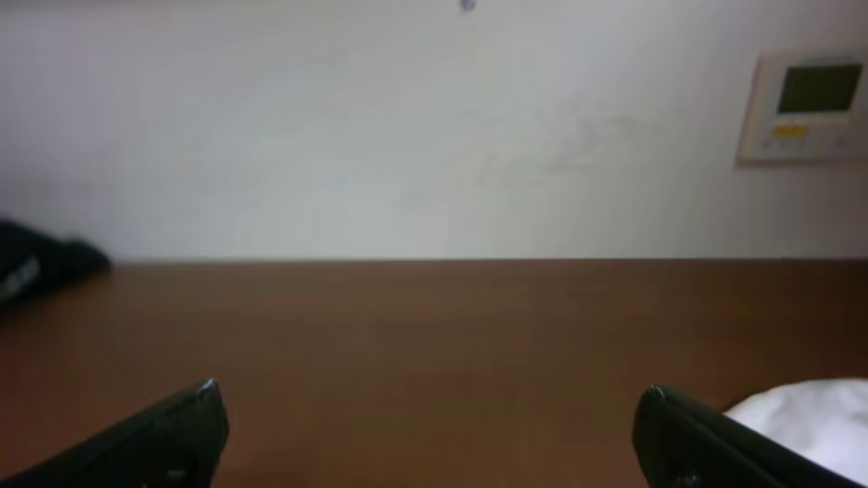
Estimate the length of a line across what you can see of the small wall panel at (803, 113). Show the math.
Physical size ≈ 13.1 cm
Opposite edges: (803, 52), (803, 160)
Size in the image = 160 − 52 = 108 px
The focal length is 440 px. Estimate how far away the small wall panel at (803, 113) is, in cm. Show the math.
Depth = focal length × physical size / size in the image = 440 × 13.1 / 108 = 53.4 cm
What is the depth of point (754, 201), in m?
0.579
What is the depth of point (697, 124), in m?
0.549
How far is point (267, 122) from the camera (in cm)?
59.6
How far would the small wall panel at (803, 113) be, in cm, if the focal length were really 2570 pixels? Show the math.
Depth = focal length × physical size / size in the image = 2570 × 13.1 / 108 = 311.7 cm
